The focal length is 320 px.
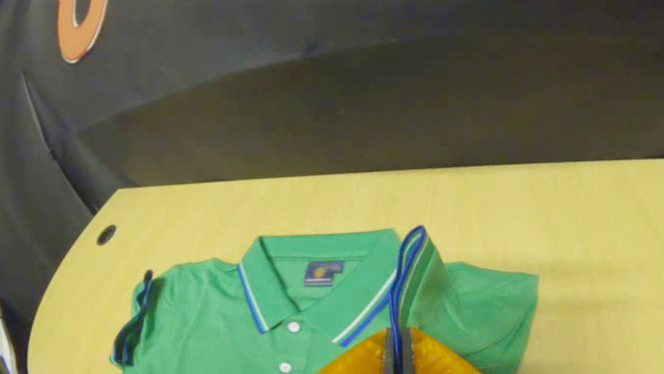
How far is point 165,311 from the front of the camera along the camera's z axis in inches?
11.15

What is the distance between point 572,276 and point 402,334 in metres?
0.168

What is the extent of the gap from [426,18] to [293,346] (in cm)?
30.9

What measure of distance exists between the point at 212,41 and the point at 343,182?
0.244 metres

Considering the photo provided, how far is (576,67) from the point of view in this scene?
190 millimetres

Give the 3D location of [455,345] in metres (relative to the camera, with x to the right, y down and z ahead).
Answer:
(0.077, 0.121, 0.172)

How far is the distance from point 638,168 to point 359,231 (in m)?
0.342

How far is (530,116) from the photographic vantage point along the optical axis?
25.2 cm

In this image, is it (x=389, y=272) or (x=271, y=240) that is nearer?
(x=389, y=272)

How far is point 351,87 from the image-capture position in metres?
0.283

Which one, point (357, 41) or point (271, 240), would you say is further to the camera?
point (271, 240)

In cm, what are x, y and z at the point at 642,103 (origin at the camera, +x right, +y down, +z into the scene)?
(29.9, -10.2, 18.3)

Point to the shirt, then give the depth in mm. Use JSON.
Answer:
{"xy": [213, 334], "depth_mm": 239}

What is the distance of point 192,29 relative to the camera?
284mm

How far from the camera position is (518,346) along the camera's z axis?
15.9 cm

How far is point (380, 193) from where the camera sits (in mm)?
345

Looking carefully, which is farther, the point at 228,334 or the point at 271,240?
the point at 271,240

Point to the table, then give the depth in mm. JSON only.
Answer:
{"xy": [607, 294], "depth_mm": 156}

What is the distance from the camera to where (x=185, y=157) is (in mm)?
449
